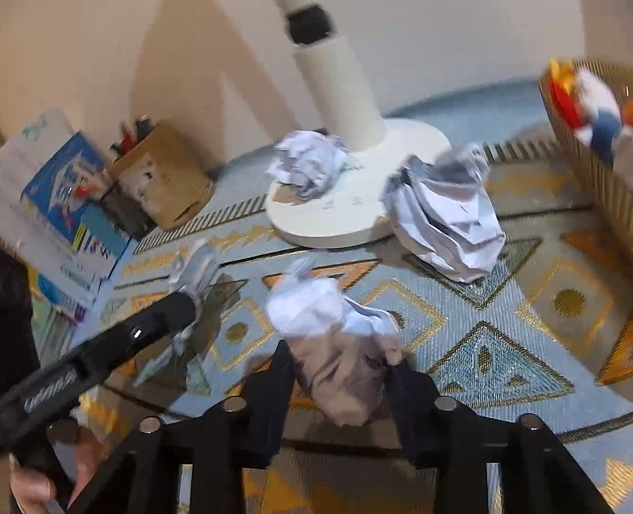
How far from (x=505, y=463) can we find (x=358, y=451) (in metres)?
0.069

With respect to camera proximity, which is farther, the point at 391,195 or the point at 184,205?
the point at 184,205

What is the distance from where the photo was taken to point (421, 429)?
0.066m

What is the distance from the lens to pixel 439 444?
0.060 m

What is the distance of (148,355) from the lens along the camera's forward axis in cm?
20.5

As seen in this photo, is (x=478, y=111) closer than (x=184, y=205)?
Yes

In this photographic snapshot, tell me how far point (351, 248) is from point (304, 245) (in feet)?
0.105

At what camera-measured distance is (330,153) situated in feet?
0.653

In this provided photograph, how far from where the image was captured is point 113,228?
353 mm

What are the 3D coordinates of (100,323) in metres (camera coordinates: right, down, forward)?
(-0.284, 0.082, 0.292)

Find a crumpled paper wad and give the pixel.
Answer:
[333, 322]

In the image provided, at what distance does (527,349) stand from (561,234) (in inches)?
2.93

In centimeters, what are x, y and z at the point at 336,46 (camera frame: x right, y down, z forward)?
(1.2, -15.7, 17.4)

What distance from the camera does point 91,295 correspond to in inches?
12.79

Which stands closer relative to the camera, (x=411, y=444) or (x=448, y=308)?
(x=411, y=444)

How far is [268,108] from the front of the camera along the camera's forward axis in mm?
283

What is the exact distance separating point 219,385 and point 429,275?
0.453 ft

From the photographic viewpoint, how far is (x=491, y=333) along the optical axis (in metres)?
0.111
